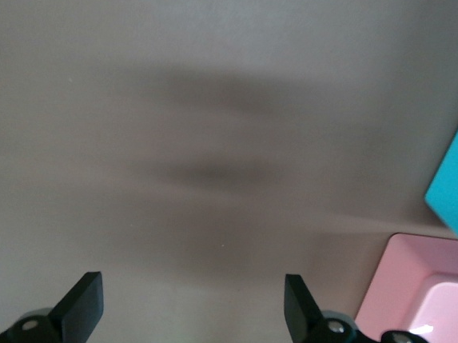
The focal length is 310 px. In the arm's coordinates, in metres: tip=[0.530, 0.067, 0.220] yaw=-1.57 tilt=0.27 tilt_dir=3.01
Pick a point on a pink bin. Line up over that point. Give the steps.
Pink bin: at (426, 295)
Spot straight below the gripper: (212, 150)
Gap right in the image ≈ 0.230 m
Gap up in the image ≈ -0.131 m
Image right, in the arm's axes = (cos(yaw), sin(yaw)) = (cos(-1.57), sin(-1.57)) = (0.001, -1.000)
Image up, in the arm's axes = (-sin(yaw), cos(yaw)) = (1.000, 0.001)
Move = gap right * image right + gap up * image up = 0.230 * (0.001, -1.000) + (-0.131) * (1.000, 0.001) = (-0.131, -0.230) m
Target = tip + move = (0.530, 0.067) + (-0.131, -0.230) = (0.399, -0.163) m
Length of the move = sqrt((-0.131)^2 + (-0.230)^2) = 0.265 m
Lined up before moving (within 0.02 m)? 0.265 >= 0.02, so no
